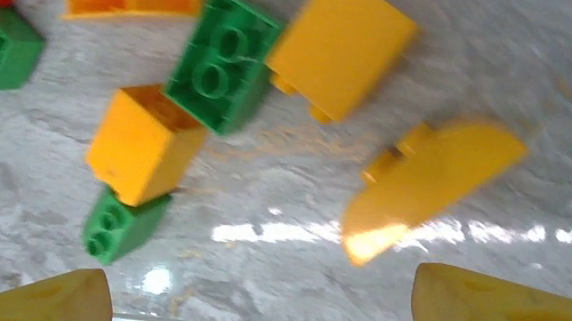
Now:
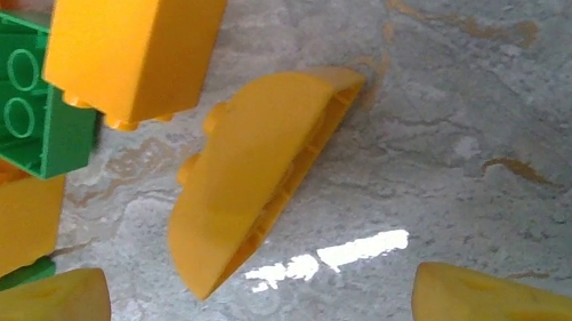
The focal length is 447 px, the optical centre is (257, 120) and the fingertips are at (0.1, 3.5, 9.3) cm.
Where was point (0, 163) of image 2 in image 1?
[168, 109]
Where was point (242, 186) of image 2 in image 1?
[430, 200]
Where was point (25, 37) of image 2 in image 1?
[239, 17]
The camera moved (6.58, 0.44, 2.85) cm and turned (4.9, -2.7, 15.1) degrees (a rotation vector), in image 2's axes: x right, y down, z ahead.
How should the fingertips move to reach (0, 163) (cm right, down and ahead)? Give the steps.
In image 1: (168, 109)
Lens distortion: small
Without the rotation = (168, 109) rotated by (-4.9, 2.7, -15.1) degrees = (194, 167)
Parallax in x = 194 - 0 = 194 px
Pixels from centre = 194 - 257 = -63 px
Depth = (focal length * move right - pixels from centre * move ahead) / parallax = (447 * 6.58 - (-63) * 2.85) / 194 = (2941.26 - (-179.55)) / 194 = 3120.81 / 194 = 16.1 cm
Right of the camera = (x - centre x) * depth / focal length = (0 - 257) * 16.1 / 447 = -9.3 cm
Down from the camera = (y - centre y) * depth / focal length = (163 - 120) * 16.1 / 447 = 1.5 cm
Offset = (right, down, depth) - fingertips = (-9.3, 1.5, 16.1) - (0.1, 3.5, 9.3) = (-9.4, -2.0, 6.8) cm
Would the fingertips close on that exact spot? no
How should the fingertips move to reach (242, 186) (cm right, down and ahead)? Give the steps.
In image 1: (430, 200)
Lens distortion: small
Without the rotation = (430, 200) rotated by (-4.9, 2.7, -15.1) degrees = (478, 189)
Parallax in x = 478 - 242 = 236 px
Pixels from centre = 478 - 257 = 221 px
Depth = (focal length * move right - pixels from centre * move ahead) / parallax = (447 * 6.58 - 221 * 2.85) / 236 = (2941.26 - 629.85) / 236 = 2311.41 / 236 = 9.8 cm
Right of the camera = (x - centre x) * depth / focal length = (242 - 257) * 9.8 / 447 = -0.3 cm
Down from the camera = (y - centre y) * depth / focal length = (186 - 120) * 9.8 / 447 = 1.4 cm
Offset = (right, down, depth) - fingertips = (-0.3, 1.4, 9.8) - (0.1, 3.5, 9.3) = (-0.4, -2.1, 0.5) cm
Would the fingertips close on that exact spot? maybe
